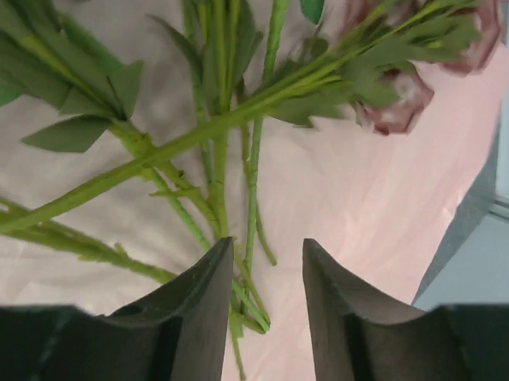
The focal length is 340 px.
Checking: how far is the paper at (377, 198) from my camera right now?
a: 321 millimetres
b: 690 millimetres
c: 3192 millimetres
d: 1485 millimetres
a
Is the paper right of the gripper or left of it?
a: right
b: left
a
